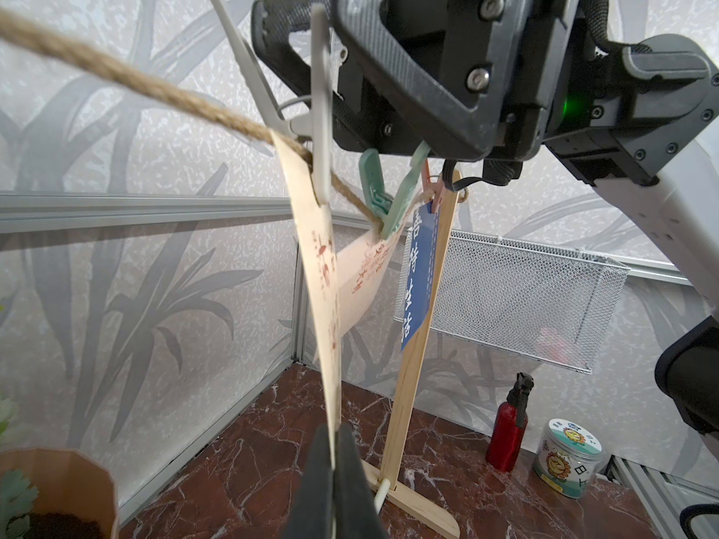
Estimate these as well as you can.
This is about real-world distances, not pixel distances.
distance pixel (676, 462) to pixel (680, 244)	67 cm.
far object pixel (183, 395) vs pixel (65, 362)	Pixel (183, 395).
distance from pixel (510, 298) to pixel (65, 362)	73 cm.
